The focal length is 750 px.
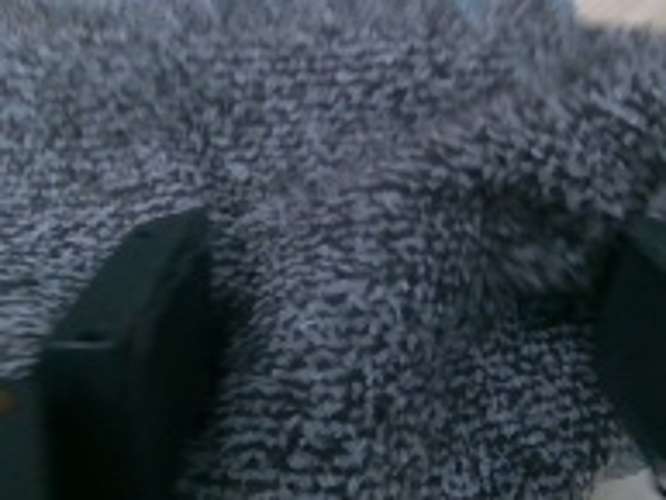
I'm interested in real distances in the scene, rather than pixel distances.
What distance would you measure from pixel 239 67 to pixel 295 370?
56mm

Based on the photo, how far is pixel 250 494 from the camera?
0.09 meters

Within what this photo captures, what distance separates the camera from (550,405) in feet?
0.30

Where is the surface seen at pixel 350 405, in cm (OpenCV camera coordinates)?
(0.2, 1.8, 8.6)

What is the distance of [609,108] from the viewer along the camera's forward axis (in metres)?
0.09

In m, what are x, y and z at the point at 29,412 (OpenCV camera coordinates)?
(-0.026, 0.014, 0.065)

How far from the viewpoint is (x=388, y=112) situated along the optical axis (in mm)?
104

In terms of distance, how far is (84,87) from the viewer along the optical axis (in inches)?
4.96

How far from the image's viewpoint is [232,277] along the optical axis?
98 mm

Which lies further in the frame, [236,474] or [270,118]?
[270,118]

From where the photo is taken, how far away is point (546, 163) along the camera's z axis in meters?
0.09

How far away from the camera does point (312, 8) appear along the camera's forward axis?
0.13 metres

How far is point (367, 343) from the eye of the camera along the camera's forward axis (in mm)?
87

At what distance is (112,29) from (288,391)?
3.17 inches

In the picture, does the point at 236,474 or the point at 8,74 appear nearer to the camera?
the point at 236,474

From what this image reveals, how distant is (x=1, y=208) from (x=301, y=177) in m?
0.05

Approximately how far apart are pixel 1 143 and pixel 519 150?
0.270 ft

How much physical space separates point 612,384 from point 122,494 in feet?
0.19

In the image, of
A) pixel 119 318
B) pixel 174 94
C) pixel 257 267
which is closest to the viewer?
pixel 119 318

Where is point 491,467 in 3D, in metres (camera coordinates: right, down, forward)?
(0.019, 0.026, 0.090)

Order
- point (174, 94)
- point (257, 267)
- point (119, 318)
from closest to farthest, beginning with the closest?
point (119, 318) < point (257, 267) < point (174, 94)

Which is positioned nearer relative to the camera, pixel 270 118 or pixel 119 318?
pixel 119 318

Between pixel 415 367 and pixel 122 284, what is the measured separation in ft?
0.11
